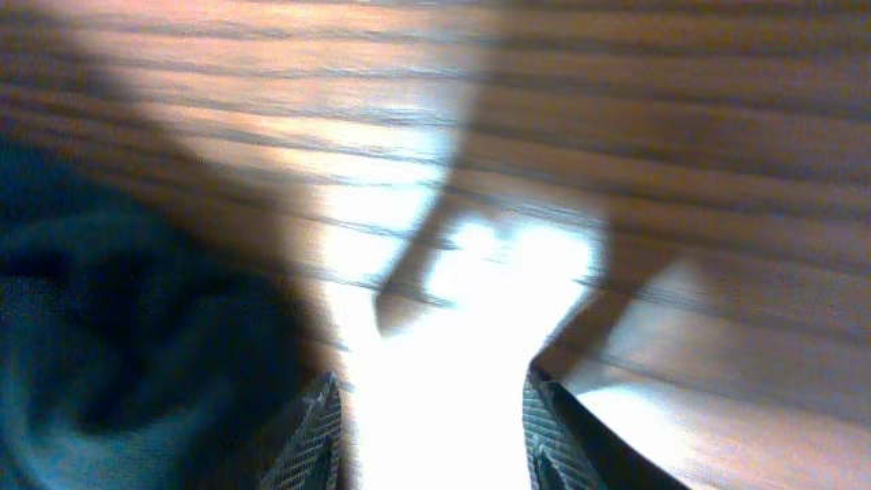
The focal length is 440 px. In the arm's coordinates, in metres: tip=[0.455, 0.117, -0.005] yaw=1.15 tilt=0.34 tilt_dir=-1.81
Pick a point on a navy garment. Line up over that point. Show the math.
Navy garment: pixel (150, 361)
Spot straight below the gripper: (445, 372)
Gap right in the picture ≈ -0.066 m
Gap up in the picture ≈ 0.002 m
Picture right, in the arm's axes = (cos(yaw), sin(yaw)) = (cos(1.15), sin(1.15)) = (0.408, 0.913)
Picture up, in the arm's axes = (-sin(yaw), cos(yaw)) = (-0.913, 0.408)
Move = gap right × picture right + gap up × picture up = -0.066 × (0.408, 0.913) + 0.002 × (-0.913, 0.408) = (-0.029, -0.059) m
New position = tip + move = (0.455, 0.117) + (-0.029, -0.059) = (0.426, 0.058) m
Distance to move = √((-0.029)² + (-0.059)²) = 0.066 m
Lined up to begin with (within 0.02 m)? 0.066 ≥ 0.02, so no
